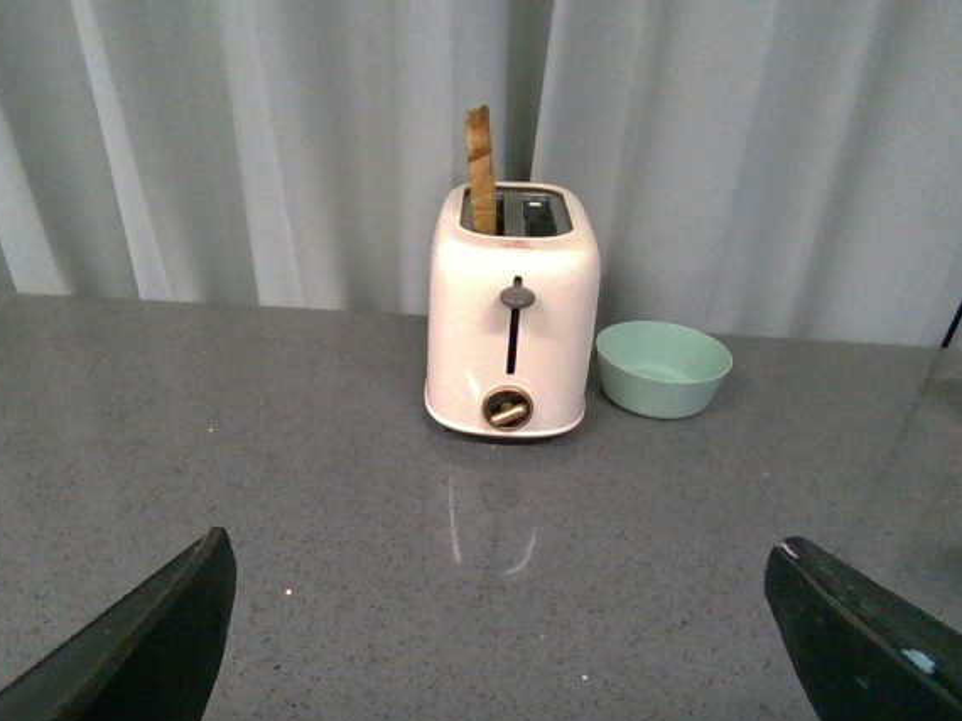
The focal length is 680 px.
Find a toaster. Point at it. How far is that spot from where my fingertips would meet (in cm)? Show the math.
Where the fingertips would meet: pixel (493, 556), depth ≈ 10.2 cm
Toaster: pixel (512, 294), depth ≈ 45.7 cm
Forward = object depth − fingertip depth = 45.7 − 10.2 = 35.5 cm
Right of the fingertips ≈ 4.4 cm
Down from the fingertips ≈ -10.3 cm
Distance = √(forward² + right² + down²) = √(35.5² + 4.4² + (-10.3)²) = 37.2 cm
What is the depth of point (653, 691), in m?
0.362
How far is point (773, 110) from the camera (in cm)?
63.1
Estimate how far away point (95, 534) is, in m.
0.461
